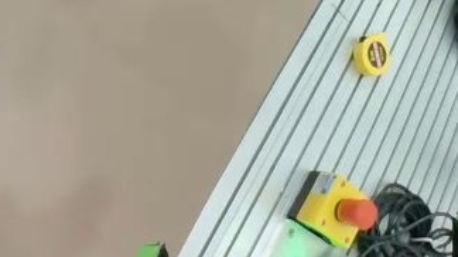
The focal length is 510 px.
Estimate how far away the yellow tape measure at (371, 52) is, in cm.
74.6
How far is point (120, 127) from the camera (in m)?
0.390
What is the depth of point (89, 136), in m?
0.374
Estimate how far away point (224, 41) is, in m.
0.453
